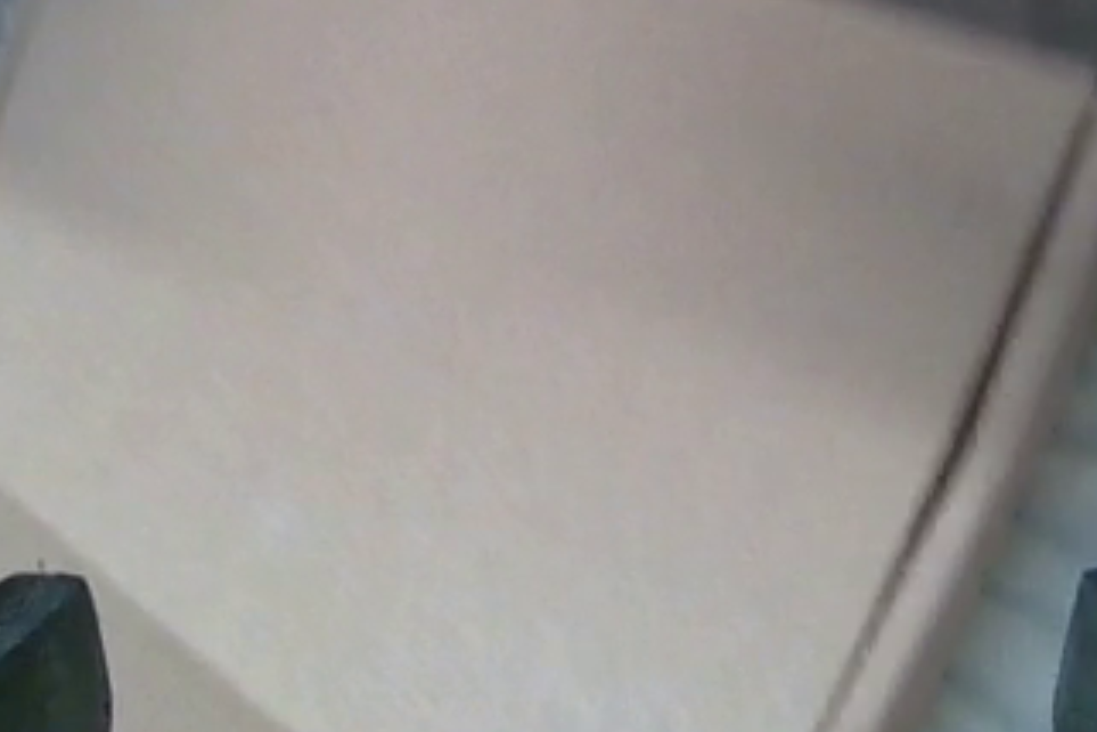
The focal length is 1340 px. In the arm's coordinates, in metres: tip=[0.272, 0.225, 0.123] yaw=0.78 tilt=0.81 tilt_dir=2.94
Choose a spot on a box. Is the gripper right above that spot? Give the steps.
Box: pixel (510, 319)
Going straight down, the gripper lands at: (901, 575)
Gap right in the picture ≈ -0.055 m
Gap up in the picture ≈ 0.033 m
Picture right, in the arm's axes = (cos(yaw), sin(yaw)) = (cos(0.78), sin(0.78)) = (0.711, 0.703)
Picture up, in the arm's axes = (-sin(yaw), cos(yaw)) = (-0.703, 0.711)
Move = gap right × picture right + gap up × picture up = -0.055 × (0.711, 0.703) + 0.033 × (-0.703, 0.711) = (-0.062, -0.015) m
Goal = tip + move = (0.272, 0.225) + (-0.062, -0.015) = (0.210, 0.210) m
Length of the move = √((-0.062)² + (-0.015)²) = 0.064 m
Lined up (within 0.02 m)? 0.064 ≥ 0.02, so no
